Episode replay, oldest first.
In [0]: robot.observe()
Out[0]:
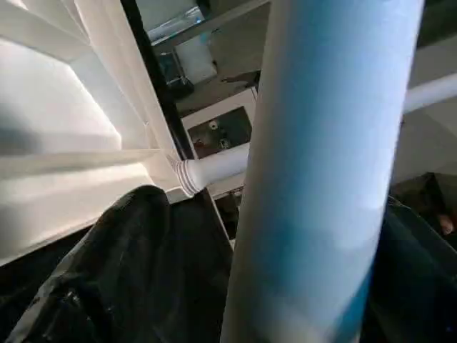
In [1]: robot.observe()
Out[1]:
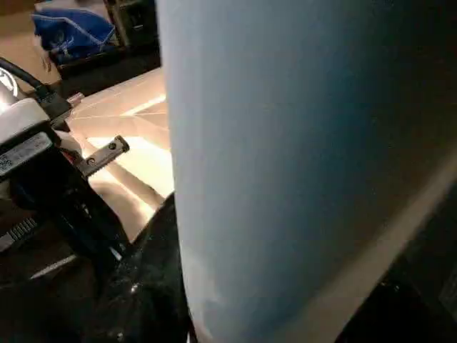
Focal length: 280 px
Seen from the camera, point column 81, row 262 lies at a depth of 23.9 centimeters.
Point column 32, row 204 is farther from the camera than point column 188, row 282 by 13.1 centimeters.
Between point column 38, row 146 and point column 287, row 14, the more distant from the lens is point column 38, row 146.
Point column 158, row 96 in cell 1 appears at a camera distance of 53.7 centimeters.
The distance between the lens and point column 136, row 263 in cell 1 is 6.7 centimeters.
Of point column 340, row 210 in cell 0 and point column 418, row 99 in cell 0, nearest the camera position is point column 340, row 210 in cell 0.
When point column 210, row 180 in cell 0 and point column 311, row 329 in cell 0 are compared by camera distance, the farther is point column 210, row 180 in cell 0.
